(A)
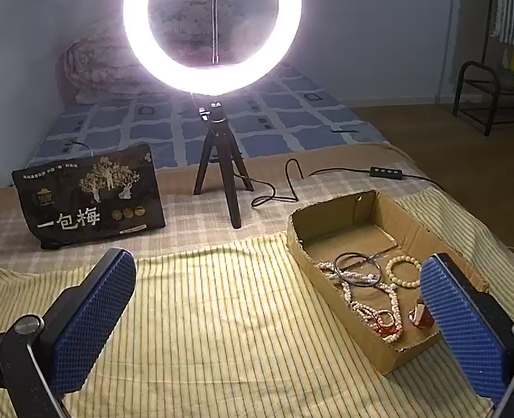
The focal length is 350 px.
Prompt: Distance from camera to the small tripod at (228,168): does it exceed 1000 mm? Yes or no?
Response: No.

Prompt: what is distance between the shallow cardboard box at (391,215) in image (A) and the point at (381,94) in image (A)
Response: I get 1749 mm.

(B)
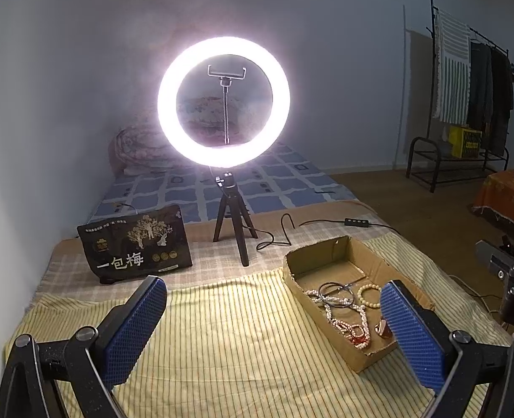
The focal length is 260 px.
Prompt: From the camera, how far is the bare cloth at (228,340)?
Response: Maybe 389 mm.

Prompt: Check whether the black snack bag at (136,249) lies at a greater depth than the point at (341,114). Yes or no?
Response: No.

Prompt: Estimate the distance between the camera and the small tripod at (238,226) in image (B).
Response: 577 mm.

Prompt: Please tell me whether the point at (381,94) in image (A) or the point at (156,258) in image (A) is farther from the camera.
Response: The point at (381,94) in image (A) lies farther out.

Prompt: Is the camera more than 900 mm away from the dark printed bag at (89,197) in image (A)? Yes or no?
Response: No.

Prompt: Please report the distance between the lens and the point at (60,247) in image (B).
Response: Depth: 594 mm.

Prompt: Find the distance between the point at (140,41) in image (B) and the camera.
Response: It's 1322 mm away.

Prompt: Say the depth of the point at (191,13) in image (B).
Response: Estimated at 1319 mm.

